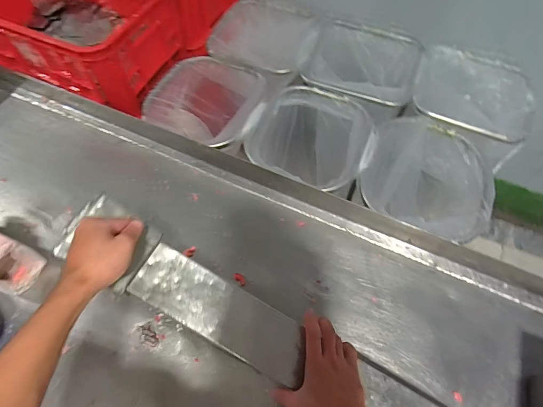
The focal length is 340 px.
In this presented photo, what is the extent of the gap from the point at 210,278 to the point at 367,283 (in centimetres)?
36.4

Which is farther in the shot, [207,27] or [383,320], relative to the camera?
[207,27]

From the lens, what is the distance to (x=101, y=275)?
404mm

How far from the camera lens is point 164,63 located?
39.90 inches

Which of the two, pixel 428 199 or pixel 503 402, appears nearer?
pixel 503 402

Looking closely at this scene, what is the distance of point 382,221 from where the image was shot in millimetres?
785

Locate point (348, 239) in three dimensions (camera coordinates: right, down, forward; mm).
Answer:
(179, 86, 800)

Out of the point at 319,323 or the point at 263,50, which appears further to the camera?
the point at 263,50

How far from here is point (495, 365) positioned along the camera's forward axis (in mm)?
660

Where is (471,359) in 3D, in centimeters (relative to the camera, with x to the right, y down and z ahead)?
(38.9, 30.3, 66.3)

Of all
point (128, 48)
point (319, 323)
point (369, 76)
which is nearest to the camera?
point (319, 323)

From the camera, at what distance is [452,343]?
2.215ft

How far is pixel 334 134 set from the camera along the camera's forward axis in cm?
106.0

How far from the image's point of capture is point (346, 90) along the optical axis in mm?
987

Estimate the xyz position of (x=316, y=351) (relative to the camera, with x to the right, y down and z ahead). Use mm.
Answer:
(66, 218, 504)

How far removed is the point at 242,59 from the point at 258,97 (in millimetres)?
150

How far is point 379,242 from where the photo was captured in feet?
2.594

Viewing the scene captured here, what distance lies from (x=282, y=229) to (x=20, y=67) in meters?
0.917

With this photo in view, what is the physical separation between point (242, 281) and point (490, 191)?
24.64 inches

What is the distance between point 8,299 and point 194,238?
400mm

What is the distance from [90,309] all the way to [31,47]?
0.781 meters

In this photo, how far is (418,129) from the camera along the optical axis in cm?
91.2

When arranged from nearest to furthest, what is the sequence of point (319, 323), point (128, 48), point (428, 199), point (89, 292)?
point (89, 292)
point (319, 323)
point (128, 48)
point (428, 199)
